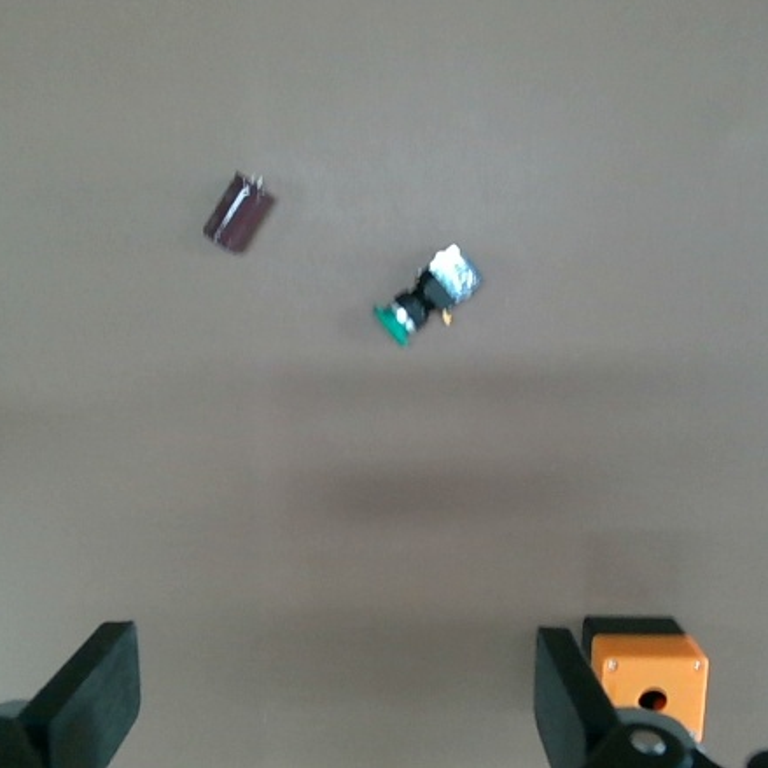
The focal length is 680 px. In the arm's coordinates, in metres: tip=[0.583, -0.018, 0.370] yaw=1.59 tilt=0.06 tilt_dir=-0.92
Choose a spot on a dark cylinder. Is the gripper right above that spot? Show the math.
Dark cylinder: at (238, 210)
Spot straight below the gripper: (392, 398)
Gap right in the image ~ -0.108 m
Gap up in the image ~ 0.142 m
Image right, in the arm's axes = (cos(yaw), sin(yaw)) = (cos(1.59), sin(1.59)) = (-0.019, 1.000)
Image up, in the arm's axes = (-sin(yaw), cos(yaw)) = (-1.000, -0.019)
Move = gap right * image right + gap up * image up = -0.108 * (-0.019, 1.000) + 0.142 * (-1.000, -0.019) = (-0.140, -0.111) m
Goal = tip + move = (0.583, -0.018) + (-0.140, -0.111) = (0.443, -0.129) m
Length of the move = sqrt((-0.140)**2 + (-0.111)**2) = 0.179 m
Lined up (within 0.02 m)? 0.179 >= 0.02, so no
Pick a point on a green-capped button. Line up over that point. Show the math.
Green-capped button: at (427, 294)
Spot straight below the gripper: (392, 398)
Gap right in the image ~ 0.028 m
Gap up in the image ~ 0.080 m
Image right, in the arm's axes = (cos(yaw), sin(yaw)) = (cos(1.59), sin(1.59)) = (-0.019, 1.000)
Image up, in the arm's axes = (-sin(yaw), cos(yaw)) = (-1.000, -0.019)
Move = gap right * image right + gap up * image up = 0.028 * (-0.019, 1.000) + 0.080 * (-1.000, -0.019) = (-0.081, 0.026) m
Goal = tip + move = (0.583, -0.018) + (-0.081, 0.026) = (0.502, 0.008) m
Length of the move = sqrt((-0.081)**2 + 0.026**2) = 0.085 m
Lined up before the move (within 0.02 m)? 0.085 >= 0.02, so no
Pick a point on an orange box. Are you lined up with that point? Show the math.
Orange box: at (649, 674)
Spot straight below the gripper: (392, 398)
Gap right in the image ~ 0.190 m
Gap up in the image ~ -0.202 m
Image right, in the arm's axes = (cos(yaw), sin(yaw)) = (cos(1.59), sin(1.59)) = (-0.019, 1.000)
Image up, in the arm's axes = (-sin(yaw), cos(yaw)) = (-1.000, -0.019)
Move = gap right * image right + gap up * image up = 0.190 * (-0.019, 1.000) + (-0.202) * (-1.000, -0.019) = (0.198, 0.194) m
Goal = tip + move = (0.583, -0.018) + (0.198, 0.194) = (0.781, 0.176) m
Length of the move = sqrt(0.198**2 + 0.194**2) = 0.277 m
Lined up (within 0.02 m)? 0.277 >= 0.02, so no
